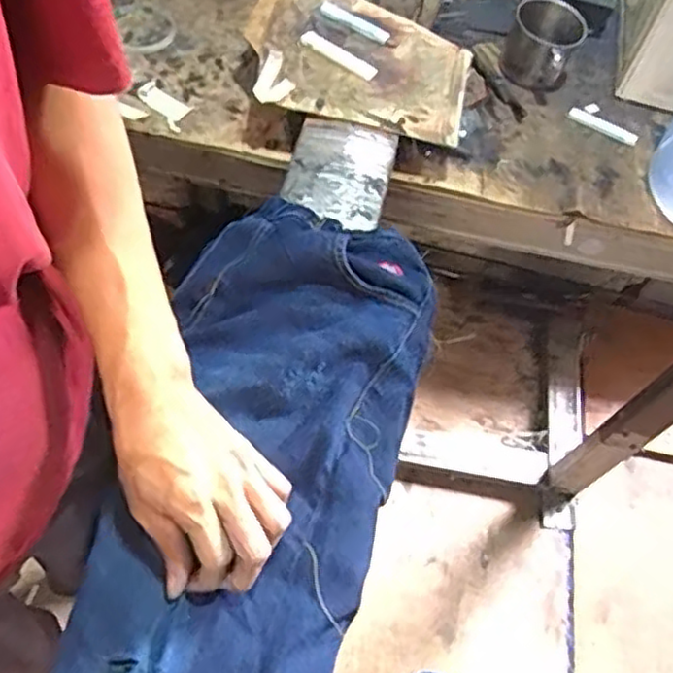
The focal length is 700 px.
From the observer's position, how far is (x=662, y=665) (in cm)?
132.6

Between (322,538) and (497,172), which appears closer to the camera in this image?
(322,538)

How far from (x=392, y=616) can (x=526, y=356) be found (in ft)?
2.029

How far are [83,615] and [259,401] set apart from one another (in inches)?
7.31

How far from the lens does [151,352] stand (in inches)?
19.00

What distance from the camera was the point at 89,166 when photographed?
16.98 inches

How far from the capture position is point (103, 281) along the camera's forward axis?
0.459 meters

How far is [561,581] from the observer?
4.584 feet

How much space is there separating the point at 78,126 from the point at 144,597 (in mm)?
310

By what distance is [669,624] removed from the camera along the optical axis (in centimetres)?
136.9

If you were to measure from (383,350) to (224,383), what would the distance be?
12.7 centimetres

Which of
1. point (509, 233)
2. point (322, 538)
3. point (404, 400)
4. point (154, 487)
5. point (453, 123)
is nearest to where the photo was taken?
point (154, 487)

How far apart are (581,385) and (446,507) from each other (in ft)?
1.297

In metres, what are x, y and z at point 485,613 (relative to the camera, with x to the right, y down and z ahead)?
(0.282, 0.524, 1.359)

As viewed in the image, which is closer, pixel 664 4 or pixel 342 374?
pixel 342 374

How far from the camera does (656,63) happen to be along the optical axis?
0.782 metres

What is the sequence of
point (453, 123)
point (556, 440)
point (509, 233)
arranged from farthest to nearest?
point (556, 440) > point (509, 233) > point (453, 123)

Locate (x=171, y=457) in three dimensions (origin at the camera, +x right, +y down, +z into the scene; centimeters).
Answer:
(-10.5, 7.7, 45.4)

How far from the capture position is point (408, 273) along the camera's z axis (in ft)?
1.965

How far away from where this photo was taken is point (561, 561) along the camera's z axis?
1.416m

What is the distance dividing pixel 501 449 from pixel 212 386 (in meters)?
1.046

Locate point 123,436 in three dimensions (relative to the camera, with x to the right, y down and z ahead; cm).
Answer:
(-14.0, 6.5, 46.9)

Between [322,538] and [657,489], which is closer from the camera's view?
[322,538]
